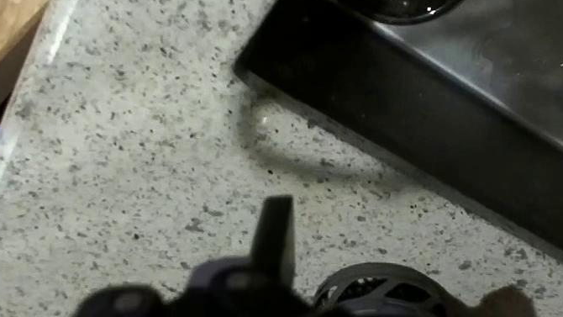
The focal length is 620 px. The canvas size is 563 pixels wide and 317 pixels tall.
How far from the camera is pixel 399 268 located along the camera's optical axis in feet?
1.337

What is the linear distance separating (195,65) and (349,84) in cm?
11.6

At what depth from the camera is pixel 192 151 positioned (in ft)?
1.214

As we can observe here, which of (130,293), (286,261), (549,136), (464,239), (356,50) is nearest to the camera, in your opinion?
(130,293)

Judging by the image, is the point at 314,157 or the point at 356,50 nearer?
the point at 314,157

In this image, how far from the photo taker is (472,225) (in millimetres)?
381

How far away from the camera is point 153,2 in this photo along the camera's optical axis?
311mm

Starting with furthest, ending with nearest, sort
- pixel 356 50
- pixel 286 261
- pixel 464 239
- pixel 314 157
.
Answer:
pixel 356 50 → pixel 464 239 → pixel 314 157 → pixel 286 261

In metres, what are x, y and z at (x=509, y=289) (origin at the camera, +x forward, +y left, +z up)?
(0.415, -0.158, -0.091)

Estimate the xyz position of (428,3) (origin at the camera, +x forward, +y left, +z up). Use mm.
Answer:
(449, -110, 115)

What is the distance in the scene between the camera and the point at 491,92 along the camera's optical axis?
1.638 feet

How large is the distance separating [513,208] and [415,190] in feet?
0.299

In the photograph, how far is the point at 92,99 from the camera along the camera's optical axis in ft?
1.164

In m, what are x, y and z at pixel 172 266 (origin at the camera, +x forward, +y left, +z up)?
(0.442, 0.075, -0.075)

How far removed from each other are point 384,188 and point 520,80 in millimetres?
196

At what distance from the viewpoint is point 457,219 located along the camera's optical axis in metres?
0.379

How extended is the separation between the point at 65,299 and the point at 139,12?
0.856ft

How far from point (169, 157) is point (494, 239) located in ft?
0.689

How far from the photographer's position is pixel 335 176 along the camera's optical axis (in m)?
0.369

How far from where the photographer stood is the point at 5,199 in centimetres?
41.7

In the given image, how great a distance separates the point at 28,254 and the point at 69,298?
0.051 m

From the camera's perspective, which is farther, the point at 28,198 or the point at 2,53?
the point at 2,53

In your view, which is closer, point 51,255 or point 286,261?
point 286,261
